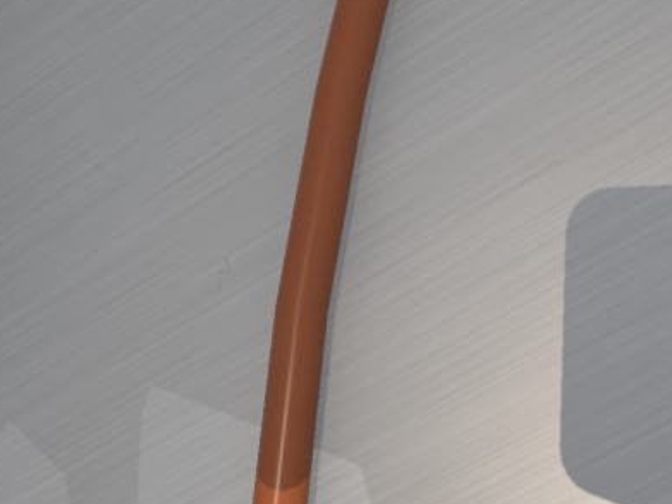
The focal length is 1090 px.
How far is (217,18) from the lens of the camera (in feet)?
0.431

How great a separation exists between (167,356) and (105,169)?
0.025 m

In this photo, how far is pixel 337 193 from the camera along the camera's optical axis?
0.383 ft

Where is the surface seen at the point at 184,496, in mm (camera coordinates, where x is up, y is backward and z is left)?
(-27, -122, 17)

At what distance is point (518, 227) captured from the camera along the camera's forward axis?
114mm

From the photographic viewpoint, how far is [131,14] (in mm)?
136

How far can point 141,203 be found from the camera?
13.1 cm

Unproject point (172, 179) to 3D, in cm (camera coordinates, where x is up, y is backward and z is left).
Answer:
(0.9, -13.0, 1.9)

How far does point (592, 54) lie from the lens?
114 millimetres

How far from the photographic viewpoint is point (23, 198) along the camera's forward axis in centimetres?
13.7

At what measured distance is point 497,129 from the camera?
0.116m

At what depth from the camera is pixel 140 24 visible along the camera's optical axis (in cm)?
13.5

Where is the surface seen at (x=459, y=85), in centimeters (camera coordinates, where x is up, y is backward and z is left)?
(1.8, -11.9, -1.3)
